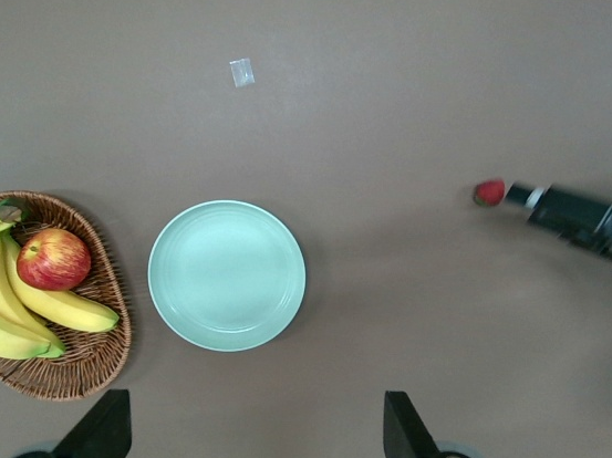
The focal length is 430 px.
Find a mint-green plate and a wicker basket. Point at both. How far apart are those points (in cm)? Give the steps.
Mint-green plate: at (227, 277), depth ≈ 55.8 cm
Wicker basket: at (94, 360), depth ≈ 57.1 cm
Offset across the image ≈ 21.3 cm
Depth offset = 57.1 - 55.8 = 1.3 cm
Total distance = √(offset across the image² + depth offset²) = √(21.3² + 1.3²) = 21.3 cm
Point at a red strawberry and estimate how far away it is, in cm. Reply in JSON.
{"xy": [489, 191], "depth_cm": 51.8}
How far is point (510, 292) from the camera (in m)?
0.57
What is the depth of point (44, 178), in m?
0.54
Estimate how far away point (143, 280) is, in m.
0.56
